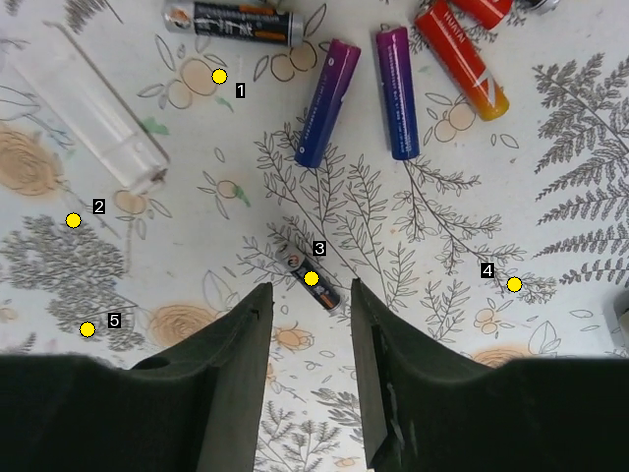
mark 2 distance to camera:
16 centimetres
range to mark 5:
20 centimetres
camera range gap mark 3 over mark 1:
4 centimetres
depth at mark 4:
18 centimetres
